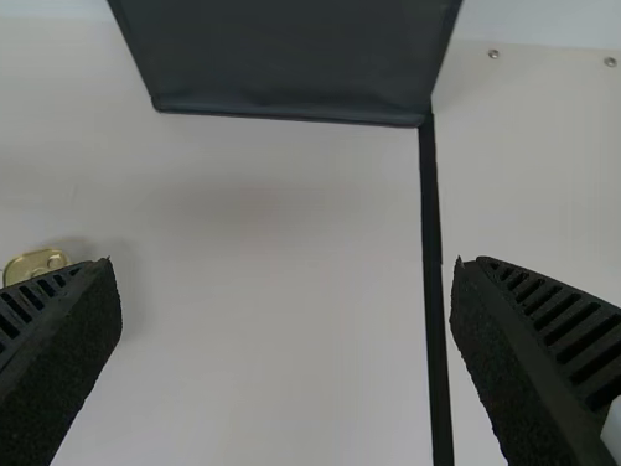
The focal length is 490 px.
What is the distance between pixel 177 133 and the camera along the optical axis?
20.51 inches

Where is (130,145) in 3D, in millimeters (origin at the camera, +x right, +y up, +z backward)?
(-188, 91, -513)

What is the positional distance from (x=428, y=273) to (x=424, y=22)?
0.732 ft

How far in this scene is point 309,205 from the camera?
48.8cm

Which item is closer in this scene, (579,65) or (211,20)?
(211,20)

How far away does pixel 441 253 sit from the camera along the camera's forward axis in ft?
1.542

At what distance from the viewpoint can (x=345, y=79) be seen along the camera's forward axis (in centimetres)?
47.9

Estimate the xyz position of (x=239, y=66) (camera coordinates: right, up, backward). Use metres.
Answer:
(-0.068, 0.160, -0.470)

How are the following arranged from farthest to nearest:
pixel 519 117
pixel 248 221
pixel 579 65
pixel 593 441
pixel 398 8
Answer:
pixel 579 65, pixel 519 117, pixel 248 221, pixel 398 8, pixel 593 441

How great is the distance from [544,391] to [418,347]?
1.222 feet

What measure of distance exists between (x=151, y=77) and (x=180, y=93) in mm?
32

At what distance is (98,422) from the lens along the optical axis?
1.307 ft

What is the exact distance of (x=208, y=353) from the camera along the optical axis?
425mm

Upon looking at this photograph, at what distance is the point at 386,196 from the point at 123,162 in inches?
10.68

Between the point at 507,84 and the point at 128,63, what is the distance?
438 mm

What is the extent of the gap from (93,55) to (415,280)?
0.441 meters

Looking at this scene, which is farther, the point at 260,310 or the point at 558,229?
the point at 558,229

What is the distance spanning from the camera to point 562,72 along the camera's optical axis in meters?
0.574

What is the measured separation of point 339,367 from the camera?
1.384 feet

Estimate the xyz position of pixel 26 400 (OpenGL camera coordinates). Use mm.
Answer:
(-45, -27, -77)

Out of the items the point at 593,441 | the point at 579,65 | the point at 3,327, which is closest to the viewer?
the point at 593,441

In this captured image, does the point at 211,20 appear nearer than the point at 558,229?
Yes

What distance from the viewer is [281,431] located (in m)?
0.399
